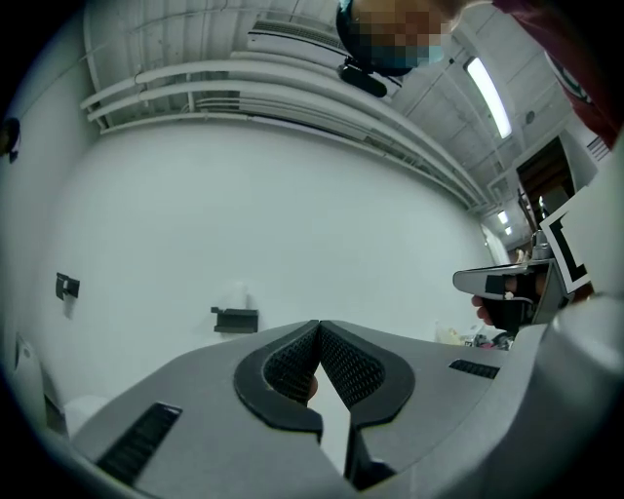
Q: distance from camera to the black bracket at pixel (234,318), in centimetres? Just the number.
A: 49.3
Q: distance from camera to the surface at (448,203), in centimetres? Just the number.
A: 183.4
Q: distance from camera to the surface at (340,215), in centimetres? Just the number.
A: 90.6
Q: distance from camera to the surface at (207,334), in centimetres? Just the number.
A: 44.9
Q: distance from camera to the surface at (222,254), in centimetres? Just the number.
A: 58.7
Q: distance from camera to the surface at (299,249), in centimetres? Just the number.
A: 72.6
